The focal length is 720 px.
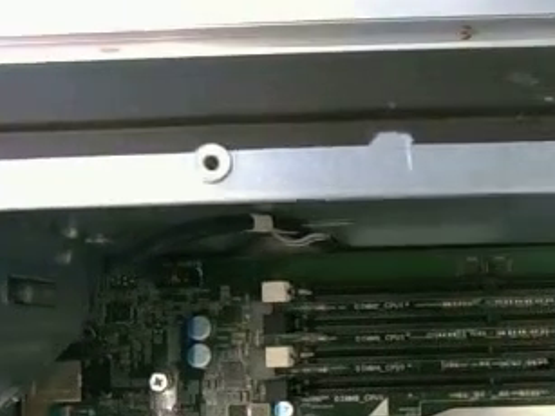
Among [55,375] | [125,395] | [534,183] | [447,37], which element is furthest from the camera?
[447,37]

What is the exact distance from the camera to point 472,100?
0.09 metres

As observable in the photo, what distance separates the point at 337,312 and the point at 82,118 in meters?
0.15

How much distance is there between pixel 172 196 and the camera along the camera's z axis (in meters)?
0.09

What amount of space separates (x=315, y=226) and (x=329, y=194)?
125mm

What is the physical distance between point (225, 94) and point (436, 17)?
0.657 feet

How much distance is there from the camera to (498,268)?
23.1 cm

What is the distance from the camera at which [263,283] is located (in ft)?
0.78

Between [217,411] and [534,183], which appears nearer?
[534,183]

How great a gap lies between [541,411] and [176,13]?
0.19 meters

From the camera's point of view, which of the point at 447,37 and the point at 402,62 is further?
the point at 447,37

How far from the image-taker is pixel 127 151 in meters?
0.10

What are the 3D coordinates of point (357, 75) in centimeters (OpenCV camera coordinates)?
(1.0, -1.7, 9.2)

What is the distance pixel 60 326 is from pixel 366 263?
0.322ft

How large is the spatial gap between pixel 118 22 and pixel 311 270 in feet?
0.40

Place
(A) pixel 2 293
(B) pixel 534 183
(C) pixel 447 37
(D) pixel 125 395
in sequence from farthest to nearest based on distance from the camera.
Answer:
(C) pixel 447 37 > (D) pixel 125 395 > (A) pixel 2 293 > (B) pixel 534 183

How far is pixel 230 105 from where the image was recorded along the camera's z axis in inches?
3.69

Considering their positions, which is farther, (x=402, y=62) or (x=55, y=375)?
(x=55, y=375)

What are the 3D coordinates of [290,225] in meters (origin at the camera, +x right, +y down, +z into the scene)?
(0.004, 0.005, 0.209)

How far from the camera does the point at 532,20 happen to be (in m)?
0.27

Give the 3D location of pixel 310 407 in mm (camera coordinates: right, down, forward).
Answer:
(11, 66, 231)

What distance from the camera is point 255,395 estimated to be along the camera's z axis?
234 millimetres

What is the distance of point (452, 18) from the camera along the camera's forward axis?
10.78 inches
